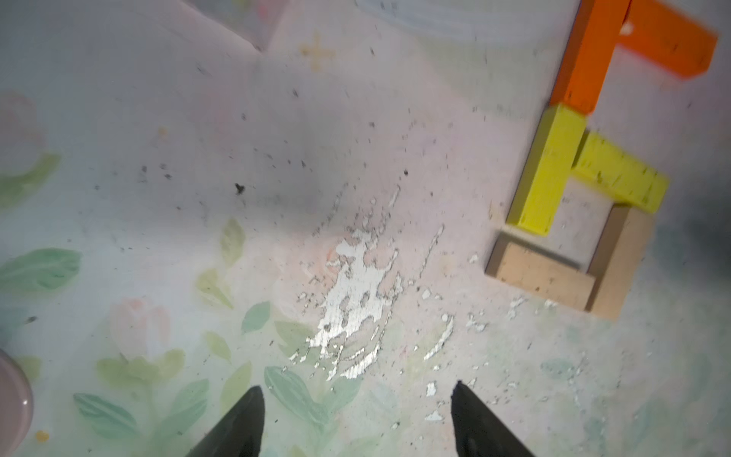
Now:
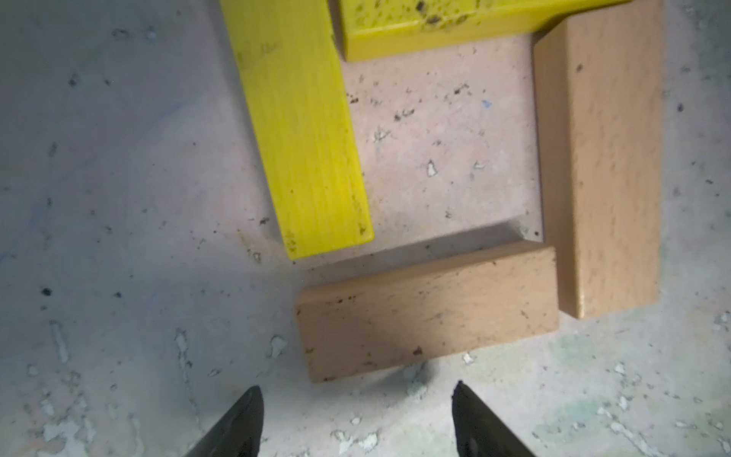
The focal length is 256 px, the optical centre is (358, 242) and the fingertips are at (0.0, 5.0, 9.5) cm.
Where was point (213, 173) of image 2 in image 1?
[496, 174]
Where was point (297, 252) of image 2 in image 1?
[523, 223]
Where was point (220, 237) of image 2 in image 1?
[483, 199]
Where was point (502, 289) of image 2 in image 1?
[574, 283]
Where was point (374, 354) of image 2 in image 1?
[523, 280]
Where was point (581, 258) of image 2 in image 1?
[601, 289]
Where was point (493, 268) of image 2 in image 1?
[575, 273]
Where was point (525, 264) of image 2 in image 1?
[584, 278]
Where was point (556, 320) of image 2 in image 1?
[585, 306]
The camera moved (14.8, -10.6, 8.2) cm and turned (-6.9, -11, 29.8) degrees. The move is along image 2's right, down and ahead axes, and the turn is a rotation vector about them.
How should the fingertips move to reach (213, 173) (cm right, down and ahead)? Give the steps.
Same point in image 1: (496, 174)
Lens distortion: small
Corrected for the turn = (496, 174) rotated by (6.9, 11, -29.8) degrees = (503, 44)
Disparity in x = 503 - 213 = 290 px
Pixels from centre = 503 - 358 = 145 px
Depth = (focal length * move right - pixels from centre * move ahead) / disparity = (256 * 14.8 - 145 * 8.2) / 290 = (3788.8 - 1189) / 290 = 2599.8 / 290 = 9.0 cm
Right of the camera = (x - centre x) * depth / focal length = (213 - 358) * 9.0 / 256 = -5.1 cm
Down from the camera = (y - centre y) * depth / focal length = (173 - 242) * 9.0 / 256 = -2.4 cm
Offset = (right, down, depth) - fingertips = (-5.1, -2.4, 9.0) - (0.0, 5.0, 9.5) = (-5.1, -7.4, -0.5) cm
Would closing now pinch that exact spot? no
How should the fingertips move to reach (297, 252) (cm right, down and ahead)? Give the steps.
Same point in image 1: (523, 223)
Lens distortion: small
Corrected for the turn = (523, 223) rotated by (6.9, 11, -29.8) degrees = (561, 77)
Disparity in x = 561 - 297 = 264 px
Pixels from centre = 561 - 358 = 203 px
Depth = (focal length * move right - pixels from centre * move ahead) / disparity = (256 * 14.8 - 203 * 8.2) / 264 = (3788.8 - 1664.6) / 264 = 2124.2 / 264 = 8.0 cm
Right of the camera = (x - centre x) * depth / focal length = (297 - 358) * 8.0 / 256 = -1.9 cm
Down from the camera = (y - centre y) * depth / focal length = (252 - 242) * 8.0 / 256 = 0.3 cm
Offset = (right, down, depth) - fingertips = (-1.9, 0.3, 8.0) - (0.0, 5.0, 9.5) = (-1.9, -4.7, -1.5) cm
Would closing now pinch that exact spot? no
